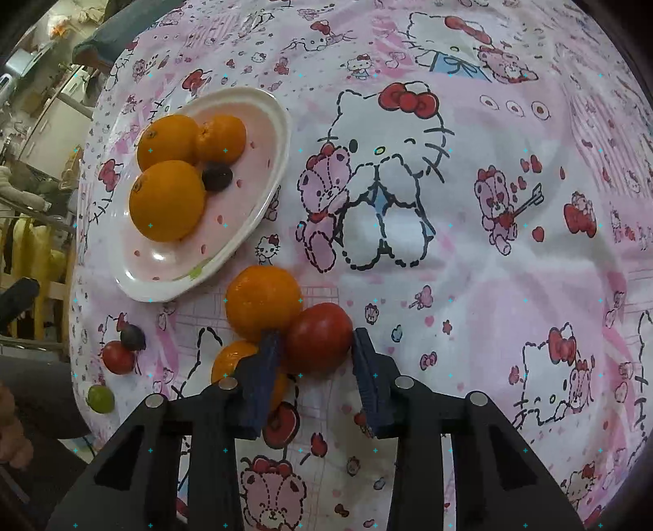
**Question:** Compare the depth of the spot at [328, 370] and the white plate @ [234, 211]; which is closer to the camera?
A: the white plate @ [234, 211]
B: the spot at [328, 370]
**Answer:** B: the spot at [328, 370]

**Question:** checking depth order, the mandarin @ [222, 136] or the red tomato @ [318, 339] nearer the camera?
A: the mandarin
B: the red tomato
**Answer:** B: the red tomato

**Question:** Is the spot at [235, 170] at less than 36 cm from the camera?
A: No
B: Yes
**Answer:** B: Yes

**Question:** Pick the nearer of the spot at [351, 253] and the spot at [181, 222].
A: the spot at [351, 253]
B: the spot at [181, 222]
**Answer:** A: the spot at [351, 253]

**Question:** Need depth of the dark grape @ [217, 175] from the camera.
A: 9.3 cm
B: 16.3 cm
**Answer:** B: 16.3 cm

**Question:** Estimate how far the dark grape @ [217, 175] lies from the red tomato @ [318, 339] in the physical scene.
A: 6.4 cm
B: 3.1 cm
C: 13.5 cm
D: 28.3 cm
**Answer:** C: 13.5 cm

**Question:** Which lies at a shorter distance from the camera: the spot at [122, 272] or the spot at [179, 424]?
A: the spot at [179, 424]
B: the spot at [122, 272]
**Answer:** A: the spot at [179, 424]

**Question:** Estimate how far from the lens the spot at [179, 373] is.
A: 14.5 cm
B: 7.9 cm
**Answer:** A: 14.5 cm

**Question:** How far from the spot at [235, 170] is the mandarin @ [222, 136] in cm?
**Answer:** 3.0 cm

